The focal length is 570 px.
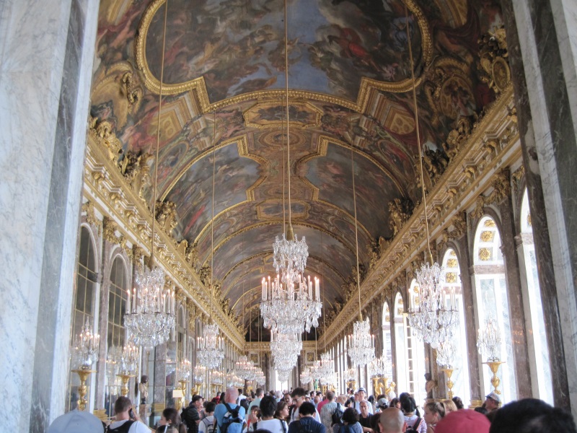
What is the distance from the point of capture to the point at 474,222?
13.2 m

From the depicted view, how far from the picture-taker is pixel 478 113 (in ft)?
39.8

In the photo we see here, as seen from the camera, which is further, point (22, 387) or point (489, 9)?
point (489, 9)

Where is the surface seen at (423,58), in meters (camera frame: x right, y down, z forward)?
(3.08, -3.60, 13.05)

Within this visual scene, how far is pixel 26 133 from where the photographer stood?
4.55 m

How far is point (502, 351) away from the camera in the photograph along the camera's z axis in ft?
41.3

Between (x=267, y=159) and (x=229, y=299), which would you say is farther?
(x=229, y=299)

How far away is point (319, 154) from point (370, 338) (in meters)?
7.02

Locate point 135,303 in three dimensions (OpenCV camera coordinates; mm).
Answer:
(-3866, 2202, 14539)

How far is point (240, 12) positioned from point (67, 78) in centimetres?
920

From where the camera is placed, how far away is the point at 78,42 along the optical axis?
5242mm

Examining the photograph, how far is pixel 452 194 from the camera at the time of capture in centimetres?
1433

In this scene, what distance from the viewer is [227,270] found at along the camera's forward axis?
121ft

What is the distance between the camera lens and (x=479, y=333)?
36.2 feet

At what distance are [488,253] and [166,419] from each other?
29.0ft

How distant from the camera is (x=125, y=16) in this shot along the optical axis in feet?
37.1

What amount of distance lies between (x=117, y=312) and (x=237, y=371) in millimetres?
21139

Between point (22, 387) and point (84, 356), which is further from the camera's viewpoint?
point (84, 356)

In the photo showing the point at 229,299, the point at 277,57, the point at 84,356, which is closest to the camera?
the point at 84,356

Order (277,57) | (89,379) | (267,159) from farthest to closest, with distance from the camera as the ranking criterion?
(267,159), (277,57), (89,379)

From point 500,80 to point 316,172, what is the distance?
1338 centimetres

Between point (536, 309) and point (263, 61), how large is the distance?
31.1ft

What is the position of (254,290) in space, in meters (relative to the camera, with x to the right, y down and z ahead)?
(-2.92, 6.30, 48.88)
